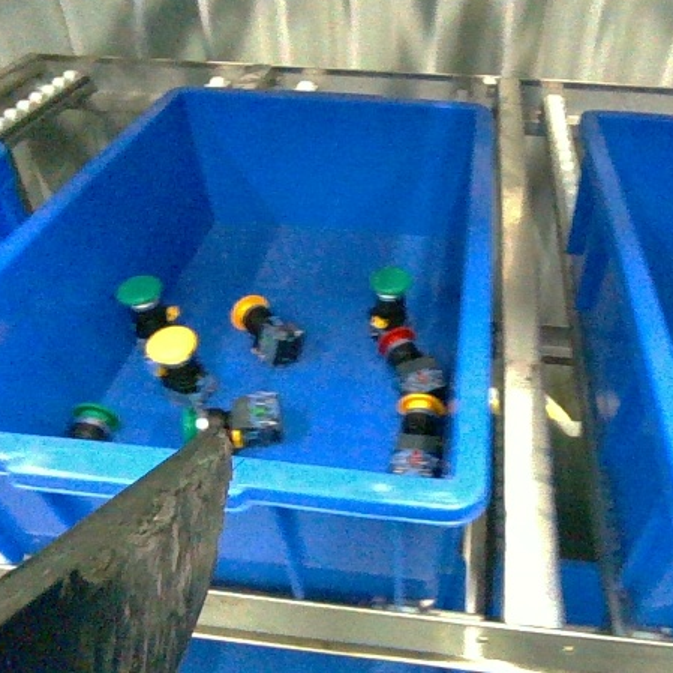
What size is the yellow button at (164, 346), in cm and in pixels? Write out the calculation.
Real size ~ 4.1 cm
Endpoints: (146, 346), (197, 346)
Size in the image = 197 - 146 = 51 px
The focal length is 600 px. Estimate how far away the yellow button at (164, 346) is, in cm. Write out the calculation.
Depth = focal length * real size / size in the image = 600 * 4.1 / 51 = 48.2 cm
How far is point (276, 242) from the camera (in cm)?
73.0
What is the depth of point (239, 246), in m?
0.719
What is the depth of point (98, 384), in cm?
51.8
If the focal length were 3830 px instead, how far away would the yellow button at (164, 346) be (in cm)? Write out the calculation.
Depth = focal length * real size / size in the image = 3830 * 4.1 / 51 = 307.9 cm
